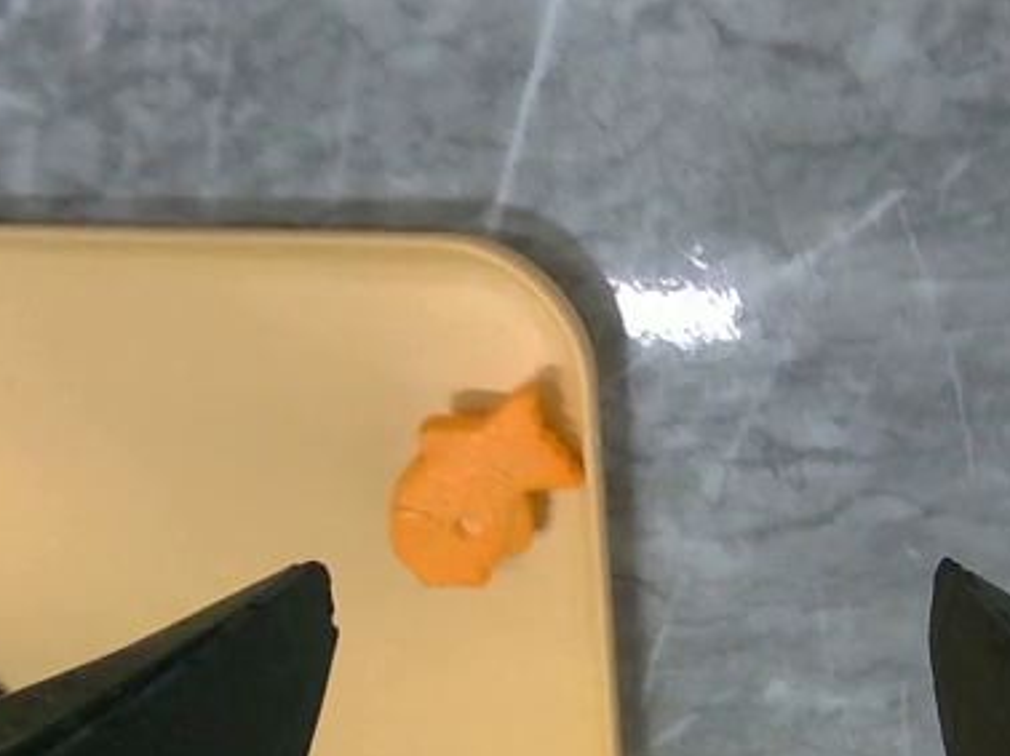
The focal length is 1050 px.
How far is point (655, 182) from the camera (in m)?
0.23
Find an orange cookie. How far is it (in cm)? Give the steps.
Pixel: (460, 500)
Edges: (423, 422), (528, 544)
Size in the image = √((528 - 423)² + (544 - 422)²) = 161 px
Physical size ≈ 4.1 cm
Depth = focal length · physical size / size in the image = 1050 · 4.1 / 161 = 26.7 cm
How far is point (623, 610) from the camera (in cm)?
28.7
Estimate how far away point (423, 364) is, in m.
0.27
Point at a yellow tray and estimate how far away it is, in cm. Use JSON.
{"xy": [68, 434], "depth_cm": 30.9}
